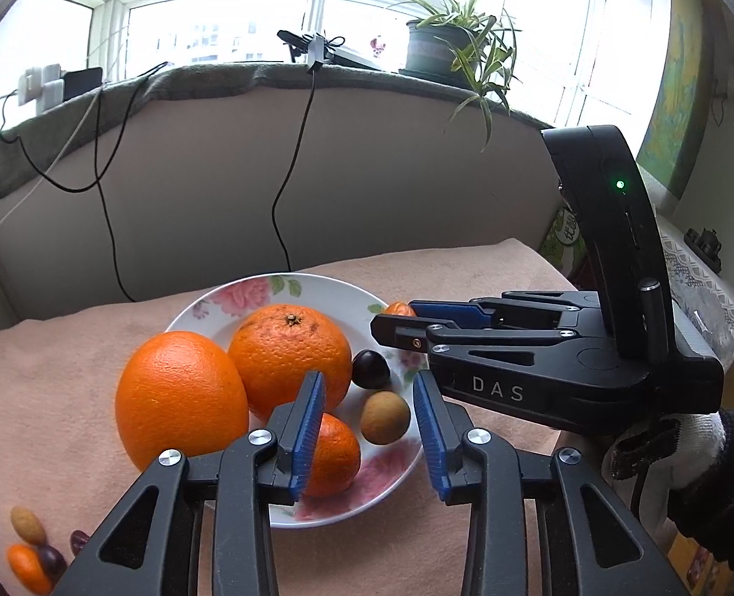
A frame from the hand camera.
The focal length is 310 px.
farther of pixel x=271, y=247 and pixel x=547, y=126: pixel x=547, y=126
pixel x=336, y=425/pixel x=482, y=173 closer to camera: pixel x=336, y=425
range to pixel x=345, y=493 (centimetres): 12.9
depth reading for pixel x=596, y=106 (centimetres): 122.2
camera range to pixel x=434, y=146 (centimetres): 42.0
